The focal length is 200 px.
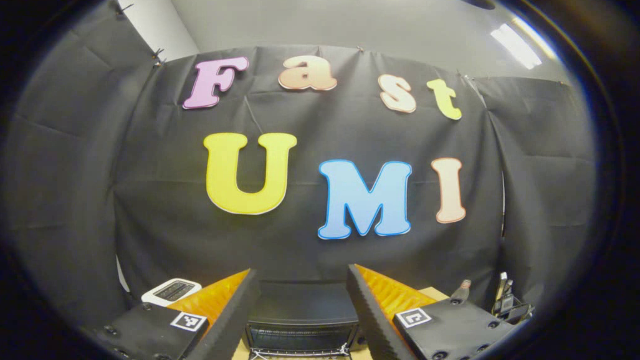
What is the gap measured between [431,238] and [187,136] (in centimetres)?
113.8

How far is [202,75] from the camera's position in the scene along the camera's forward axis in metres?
0.750

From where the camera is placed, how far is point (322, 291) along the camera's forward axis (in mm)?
515

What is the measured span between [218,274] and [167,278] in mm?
297

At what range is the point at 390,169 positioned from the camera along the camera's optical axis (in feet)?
2.464

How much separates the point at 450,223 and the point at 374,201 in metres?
0.404

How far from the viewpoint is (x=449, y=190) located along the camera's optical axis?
0.751 meters

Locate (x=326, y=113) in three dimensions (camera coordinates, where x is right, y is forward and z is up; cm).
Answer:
(3.0, 77.1, 30.6)

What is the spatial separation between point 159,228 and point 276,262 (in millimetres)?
512

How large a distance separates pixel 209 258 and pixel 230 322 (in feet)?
2.328

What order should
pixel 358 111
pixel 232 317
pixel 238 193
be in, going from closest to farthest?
pixel 232 317 → pixel 238 193 → pixel 358 111

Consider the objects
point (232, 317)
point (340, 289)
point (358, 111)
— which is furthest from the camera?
point (358, 111)

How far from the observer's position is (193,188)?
2.109 ft

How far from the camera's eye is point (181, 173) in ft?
2.120

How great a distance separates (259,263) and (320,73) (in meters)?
0.948

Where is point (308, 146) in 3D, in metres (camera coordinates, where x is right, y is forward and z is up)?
(-0.043, 0.737, 0.145)

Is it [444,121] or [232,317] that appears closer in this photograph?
[232,317]

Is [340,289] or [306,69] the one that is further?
[306,69]

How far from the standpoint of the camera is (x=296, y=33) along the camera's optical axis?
6.515ft

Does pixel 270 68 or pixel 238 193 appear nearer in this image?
pixel 238 193

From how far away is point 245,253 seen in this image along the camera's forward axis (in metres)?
0.638

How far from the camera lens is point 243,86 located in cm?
76.1

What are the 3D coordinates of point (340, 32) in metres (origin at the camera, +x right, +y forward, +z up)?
(0.351, 1.923, 2.200)
